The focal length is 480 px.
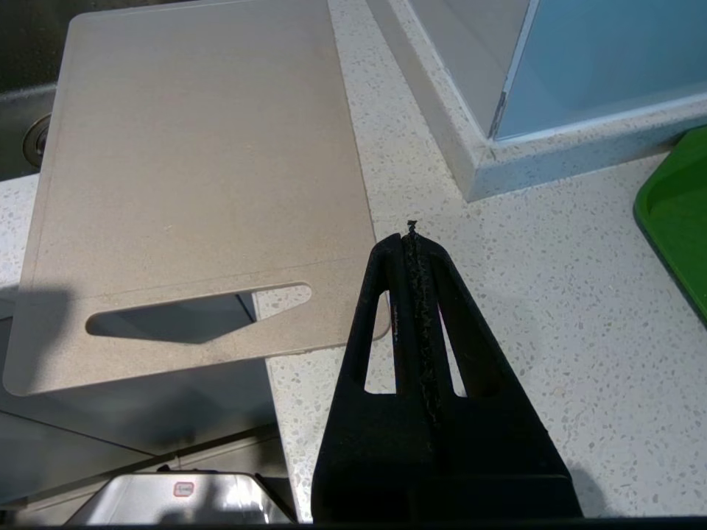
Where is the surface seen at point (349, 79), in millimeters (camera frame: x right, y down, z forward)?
(-3, -169, 433)

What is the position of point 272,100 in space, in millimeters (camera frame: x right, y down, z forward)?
(-71, -146, 422)

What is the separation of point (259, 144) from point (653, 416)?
0.346m

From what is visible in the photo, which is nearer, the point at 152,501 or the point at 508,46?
the point at 508,46

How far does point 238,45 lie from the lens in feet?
1.508

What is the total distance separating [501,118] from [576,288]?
0.129 m

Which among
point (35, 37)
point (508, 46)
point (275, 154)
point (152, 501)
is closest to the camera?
point (508, 46)

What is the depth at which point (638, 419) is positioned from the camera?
0.284 meters

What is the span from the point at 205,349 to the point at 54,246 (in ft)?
0.495

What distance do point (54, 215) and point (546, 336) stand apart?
37.8 cm

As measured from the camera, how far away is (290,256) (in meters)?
0.347

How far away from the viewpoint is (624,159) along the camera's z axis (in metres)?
0.374

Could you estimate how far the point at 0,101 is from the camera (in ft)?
2.400

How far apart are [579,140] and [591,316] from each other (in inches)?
5.01

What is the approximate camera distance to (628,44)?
0.927 feet

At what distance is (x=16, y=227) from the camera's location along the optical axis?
375mm

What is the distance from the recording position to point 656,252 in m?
0.342

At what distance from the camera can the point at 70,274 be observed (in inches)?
13.72

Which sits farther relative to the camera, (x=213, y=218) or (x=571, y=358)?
(x=213, y=218)

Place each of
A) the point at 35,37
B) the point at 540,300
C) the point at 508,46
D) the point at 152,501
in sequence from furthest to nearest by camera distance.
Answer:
the point at 152,501
the point at 35,37
the point at 540,300
the point at 508,46

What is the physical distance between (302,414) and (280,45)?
13.62 inches

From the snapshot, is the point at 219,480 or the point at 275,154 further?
the point at 219,480

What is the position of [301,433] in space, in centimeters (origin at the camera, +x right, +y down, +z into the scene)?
(-3.2, 10.4, 29.0)
